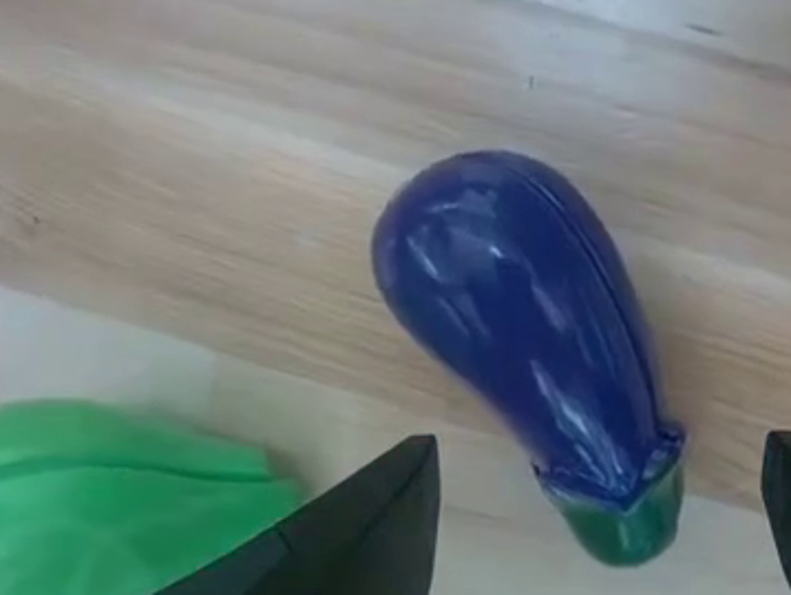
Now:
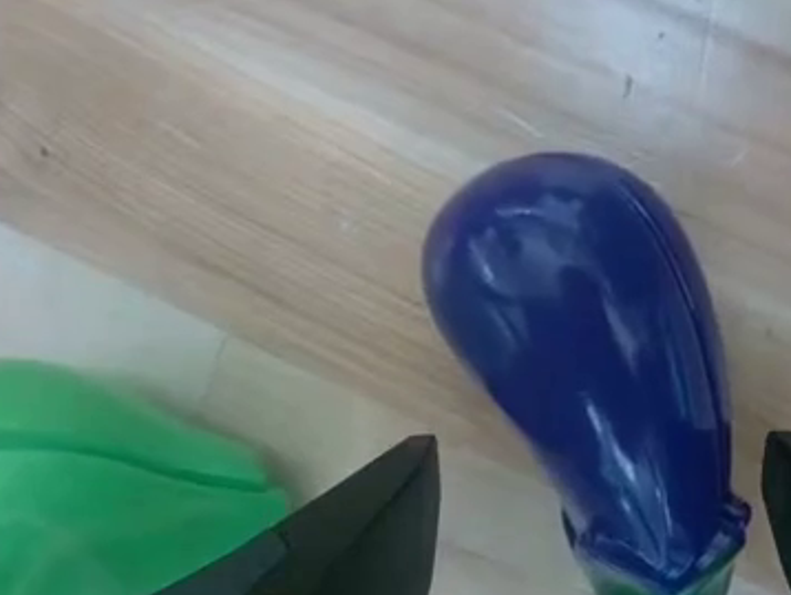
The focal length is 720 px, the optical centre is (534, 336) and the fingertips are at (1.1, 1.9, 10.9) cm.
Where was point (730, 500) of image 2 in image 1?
[663, 424]
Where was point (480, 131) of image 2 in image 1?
[408, 142]
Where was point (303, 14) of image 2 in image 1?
[238, 62]
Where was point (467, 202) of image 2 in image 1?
[401, 205]
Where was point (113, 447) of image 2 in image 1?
[134, 459]
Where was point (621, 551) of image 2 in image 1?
[578, 479]
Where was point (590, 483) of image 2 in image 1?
[548, 435]
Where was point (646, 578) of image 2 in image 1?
[602, 499]
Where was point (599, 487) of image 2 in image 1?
[557, 437]
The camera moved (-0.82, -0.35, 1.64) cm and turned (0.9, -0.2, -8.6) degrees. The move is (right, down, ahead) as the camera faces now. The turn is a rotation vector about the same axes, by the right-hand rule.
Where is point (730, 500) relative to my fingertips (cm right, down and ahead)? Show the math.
Same point in image 1: (663, 424)
Lens distortion: small
With the camera's turn undone = (663, 424) rotated by (-0.9, 0.2, 8.6) degrees = (650, 454)
Disparity in x = 650 - 730 = -80 px
Pixels from centre = 650 - 534 = 116 px
Depth = (focal length * move right - pixels from centre * move ahead) / disparity = (720 * (-0.82) - 116 * 1.64) / (-80) = (-590.4 - 190.24) / (-80) = -780.64 / (-80) = 9.8 cm
Right of the camera = (x - centre x) * depth / focal length = (730 - 534) * 9.8 / 720 = 2.7 cm
Down from the camera = (y - centre y) * depth / focal length = (500 - 336) * 9.8 / 720 = 2.2 cm
From the fingertips = (right, down, depth) - fingertips = (2.7, 2.2, 9.8) - (1.1, 1.9, 10.9) = (1.6, 0.3, -1.1) cm
If I closed now, would that point be between the fingertips? yes
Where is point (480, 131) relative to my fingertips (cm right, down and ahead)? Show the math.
Same point in image 1: (408, 142)
Lens distortion: small
With the camera's turn undone = (408, 142) rotated by (-0.9, 0.2, 8.6) degrees = (441, 138)
Disparity in x = 441 - 480 = -39 px
Pixels from centre = 441 - 534 = -93 px
Depth = (focal length * move right - pixels from centre * move ahead) / disparity = (720 * (-0.82) - (-93) * 1.64) / (-39) = (-590.4 - (-152.52)) / (-39) = -437.88 / (-39) = 11.2 cm
Right of the camera = (x - centre x) * depth / focal length = (480 - 534) * 11.2 / 720 = -0.8 cm
Down from the camera = (y - centre y) * depth / focal length = (131 - 336) * 11.2 / 720 = -3.2 cm
From the fingertips = (right, down, depth) - fingertips = (-0.8, -3.2, 11.2) - (1.1, 1.9, 10.9) = (-1.9, -5.1, 0.3) cm
If I closed now, would that point be between the fingertips? no
